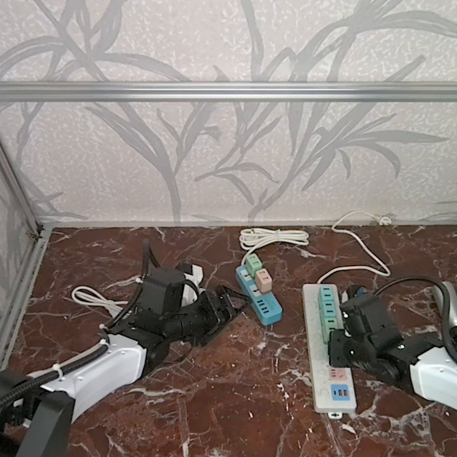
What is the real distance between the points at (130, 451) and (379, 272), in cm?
68.2
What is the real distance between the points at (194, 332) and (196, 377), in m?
0.216
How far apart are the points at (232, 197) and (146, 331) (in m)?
0.608
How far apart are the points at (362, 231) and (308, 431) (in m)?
0.578
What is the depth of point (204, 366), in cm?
98.1
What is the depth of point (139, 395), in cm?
94.2
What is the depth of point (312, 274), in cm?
115.0
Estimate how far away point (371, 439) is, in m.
0.884
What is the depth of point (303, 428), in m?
0.899
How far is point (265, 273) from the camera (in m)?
1.048
